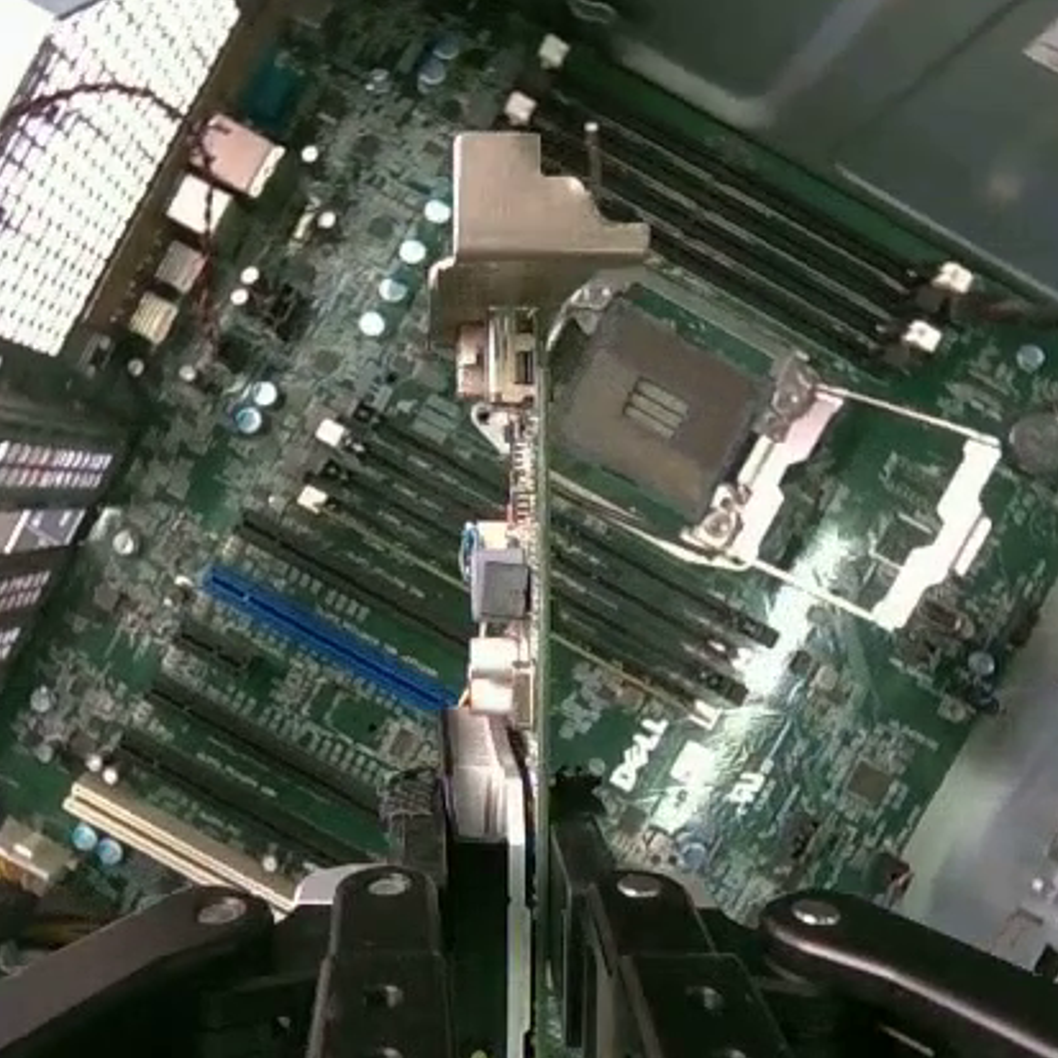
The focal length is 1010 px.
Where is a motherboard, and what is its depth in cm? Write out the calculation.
Position in the image: (828, 490)
Opposite edges: (109, 361), (957, 749)
Size in pixels = √((957 - 109)² + (749 - 361)²) = 933 px
Actual size ≈ 30.0 cm
Distance from the camera = focal length × actual size / size in pixels = 1010 × 30.0 / 933 = 32.5 cm
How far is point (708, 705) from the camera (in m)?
0.325
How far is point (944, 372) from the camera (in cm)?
32.4
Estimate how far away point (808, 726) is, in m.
0.327
